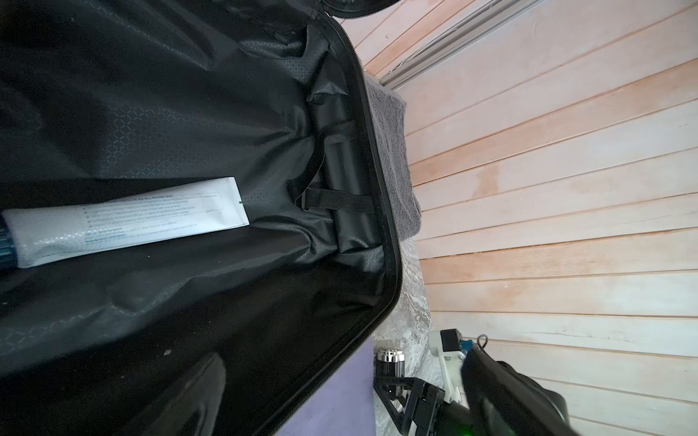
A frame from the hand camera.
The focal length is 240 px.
For a straight-on approach to the purple cloth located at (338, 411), what lateral and vertical repositioning does the gripper need first?
2 mm left, then 268 mm down
Is the tool tip left of the white tube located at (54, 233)?
No
would 40 mm of forward travel leave the gripper short of the white tube
Yes
How much does the wrist need to advance for the fingertips to be even with the purple cloth?
127 mm
